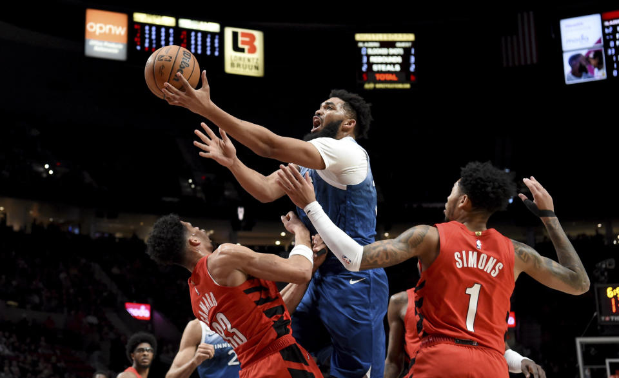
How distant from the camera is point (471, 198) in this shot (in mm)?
3408

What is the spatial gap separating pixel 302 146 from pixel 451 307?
3.90 feet

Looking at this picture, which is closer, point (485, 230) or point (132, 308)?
point (485, 230)

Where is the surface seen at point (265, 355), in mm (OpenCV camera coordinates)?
(-254, 972, 3799)

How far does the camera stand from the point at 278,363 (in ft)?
12.3

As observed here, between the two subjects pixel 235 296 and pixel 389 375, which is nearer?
pixel 235 296

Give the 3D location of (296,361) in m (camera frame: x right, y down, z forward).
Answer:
(-0.08, 1.00, 3.79)

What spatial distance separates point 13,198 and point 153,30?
37.8 ft

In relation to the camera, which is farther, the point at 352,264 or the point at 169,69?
the point at 169,69

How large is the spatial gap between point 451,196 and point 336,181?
0.74 m

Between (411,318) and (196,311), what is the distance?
4.66 ft

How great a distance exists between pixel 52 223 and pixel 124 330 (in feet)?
26.6

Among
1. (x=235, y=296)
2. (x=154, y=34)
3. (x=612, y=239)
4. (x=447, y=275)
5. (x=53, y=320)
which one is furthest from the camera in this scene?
(x=612, y=239)

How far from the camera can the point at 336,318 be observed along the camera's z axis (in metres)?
3.87

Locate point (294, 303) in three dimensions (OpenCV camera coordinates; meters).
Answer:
(-0.10, 0.73, 4.15)

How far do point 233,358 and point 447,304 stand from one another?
10.2 feet

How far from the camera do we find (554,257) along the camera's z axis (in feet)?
68.8

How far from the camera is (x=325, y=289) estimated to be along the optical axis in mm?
3965

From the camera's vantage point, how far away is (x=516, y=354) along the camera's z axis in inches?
152

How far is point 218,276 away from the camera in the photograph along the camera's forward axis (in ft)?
12.5

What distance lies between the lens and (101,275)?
21656 millimetres

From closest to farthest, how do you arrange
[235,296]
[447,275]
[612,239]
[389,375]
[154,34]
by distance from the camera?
[447,275] → [235,296] → [389,375] → [154,34] → [612,239]

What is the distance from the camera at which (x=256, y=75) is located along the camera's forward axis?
16531 millimetres
